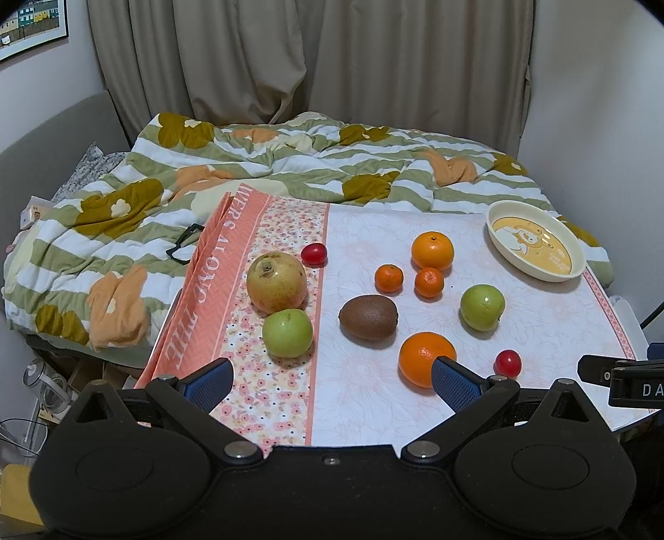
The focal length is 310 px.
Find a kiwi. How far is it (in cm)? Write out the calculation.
Pixel: (369, 317)
Opposite edges: (338, 317), (397, 317)
Size in the image = 397 - 338 = 59 px
Actual size ≈ 6.3 cm
Distance from the camera = focal length × actual size / size in the image = 310 × 6.3 / 59 = 33.1 cm
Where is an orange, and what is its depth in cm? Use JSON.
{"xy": [418, 353], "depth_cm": 28.5}
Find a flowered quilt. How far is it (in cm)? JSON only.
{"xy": [91, 278], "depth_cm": 66.0}
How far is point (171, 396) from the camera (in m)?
0.082
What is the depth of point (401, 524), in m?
0.041
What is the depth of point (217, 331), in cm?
34.6
